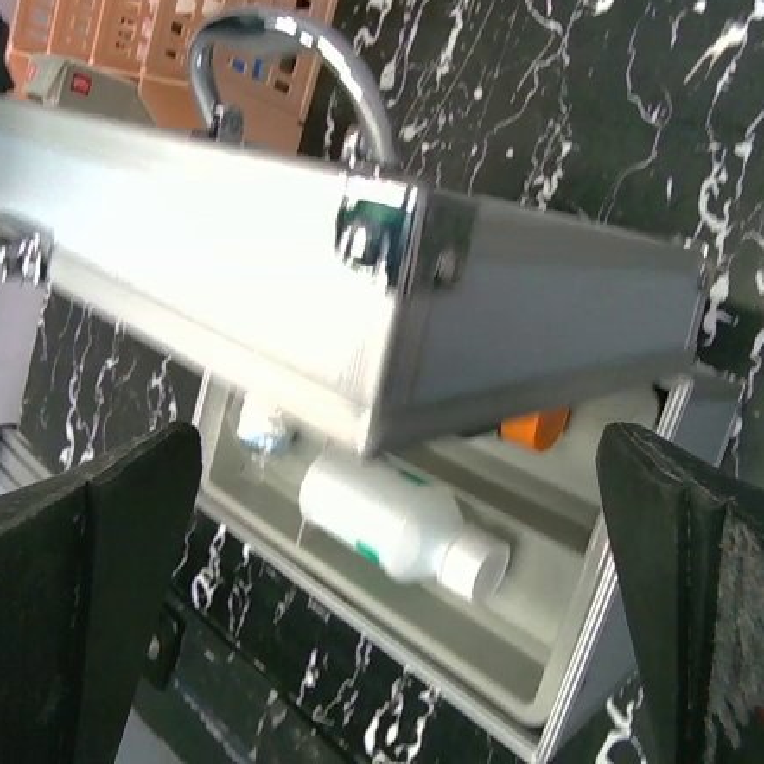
(1) Quick check: the handle at 270,33 or the lid at 474,564, which is closer to the claw?
Solution: The handle
(2) Quick check: the white bottle at 396,517 or the orange cap at 528,434, which is closer to the claw?
Solution: The orange cap
